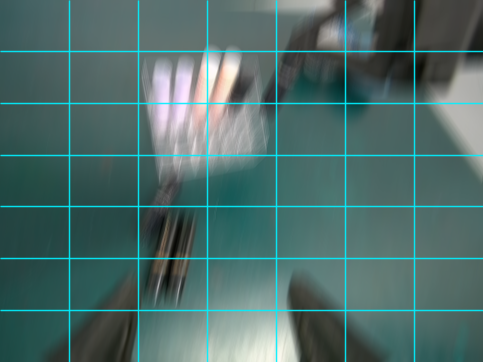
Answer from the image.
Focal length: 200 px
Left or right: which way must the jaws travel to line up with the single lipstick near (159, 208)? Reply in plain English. I'd say left.
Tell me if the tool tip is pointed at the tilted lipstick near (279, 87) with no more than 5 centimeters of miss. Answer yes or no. no
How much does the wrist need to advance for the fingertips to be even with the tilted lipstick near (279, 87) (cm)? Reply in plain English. About 14.8 centimeters, forward only.
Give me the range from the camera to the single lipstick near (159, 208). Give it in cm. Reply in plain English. Around 23.2 centimeters.
